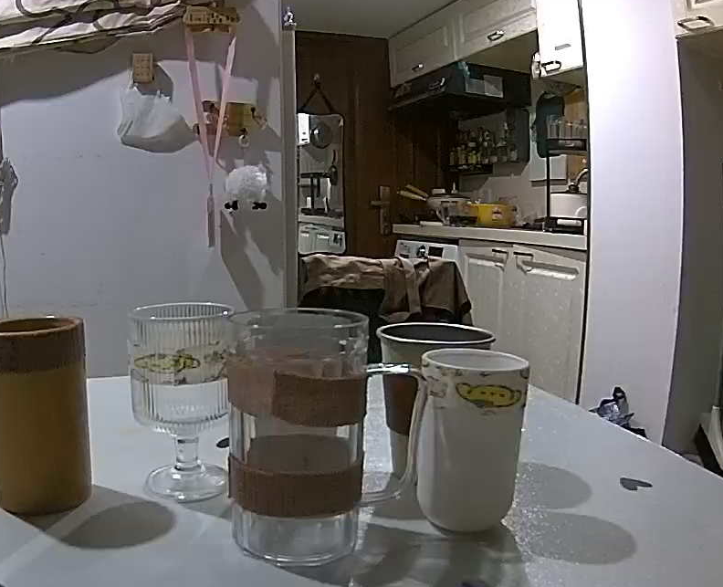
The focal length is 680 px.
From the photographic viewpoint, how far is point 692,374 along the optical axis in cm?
166.1

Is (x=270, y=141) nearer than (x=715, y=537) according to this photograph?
No

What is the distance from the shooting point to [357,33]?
3.415 meters

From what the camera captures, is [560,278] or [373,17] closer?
[560,278]

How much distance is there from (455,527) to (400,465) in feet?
0.295

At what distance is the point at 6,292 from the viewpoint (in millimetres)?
1183

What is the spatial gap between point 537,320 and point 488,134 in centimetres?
136.2

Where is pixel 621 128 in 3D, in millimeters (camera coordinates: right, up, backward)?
(757, 495, -1833)

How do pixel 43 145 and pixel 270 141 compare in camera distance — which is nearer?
pixel 43 145

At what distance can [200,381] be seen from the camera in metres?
0.394

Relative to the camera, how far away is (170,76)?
1243 mm

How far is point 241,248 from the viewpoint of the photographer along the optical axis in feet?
4.345

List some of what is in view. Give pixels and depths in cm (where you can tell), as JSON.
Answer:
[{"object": "grey cup", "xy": [402, 404]}, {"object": "bamboo cup", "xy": [33, 415], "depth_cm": 36.0}, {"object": "ribbed goblet", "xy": [183, 402], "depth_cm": 39.4}, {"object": "white mug", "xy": [471, 438], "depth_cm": 35.8}]

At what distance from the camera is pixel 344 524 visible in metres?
0.337

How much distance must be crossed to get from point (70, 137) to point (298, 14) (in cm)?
223.3

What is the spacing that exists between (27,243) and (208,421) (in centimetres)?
96.7

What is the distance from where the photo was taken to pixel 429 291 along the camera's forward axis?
5.078 feet

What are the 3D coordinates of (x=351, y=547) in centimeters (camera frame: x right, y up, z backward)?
(-0.3, -13.4, -34.4)
